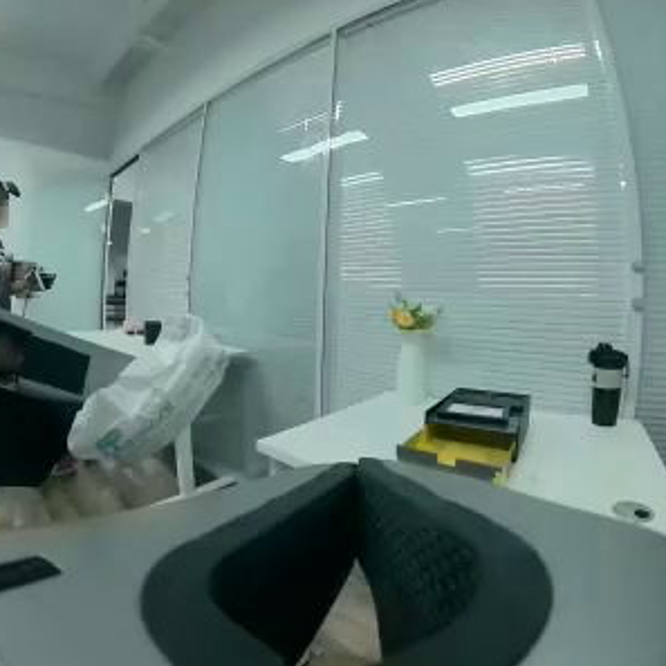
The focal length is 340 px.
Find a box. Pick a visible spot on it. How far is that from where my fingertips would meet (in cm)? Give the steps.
Where the fingertips would meet: pixel (345, 449), depth ≈ 10.7 cm
Box: pixel (472, 436), depth ≈ 66.0 cm
Ahead = object depth − fingertip depth = 66.0 − 10.7 = 55.3 cm
Right of the fingertips ≈ 22.8 cm
Down from the fingertips ≈ 25.2 cm
Straight-line distance = √(ahead² + right² + down²) = √(55.3² + 22.8² + 25.2²) = 64.9 cm
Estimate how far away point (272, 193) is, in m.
1.59
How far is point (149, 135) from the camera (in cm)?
255.9
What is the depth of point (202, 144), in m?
2.01
